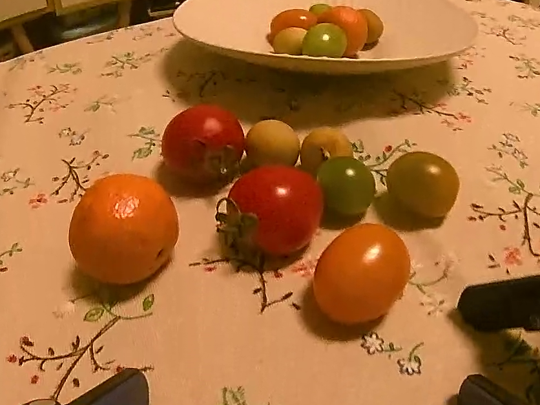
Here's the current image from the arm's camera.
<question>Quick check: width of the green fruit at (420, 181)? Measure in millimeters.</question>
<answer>Looks like 32 millimeters.</answer>
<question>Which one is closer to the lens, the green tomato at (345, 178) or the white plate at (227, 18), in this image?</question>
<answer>The green tomato, it seems.</answer>
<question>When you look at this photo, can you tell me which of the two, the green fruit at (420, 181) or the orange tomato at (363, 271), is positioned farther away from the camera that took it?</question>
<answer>The green fruit sits farther back.</answer>
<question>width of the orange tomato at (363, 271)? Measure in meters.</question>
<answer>About 0.038 meters across.</answer>
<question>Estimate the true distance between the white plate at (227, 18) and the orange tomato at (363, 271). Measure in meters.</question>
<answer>Close to 0.260 meters.</answer>
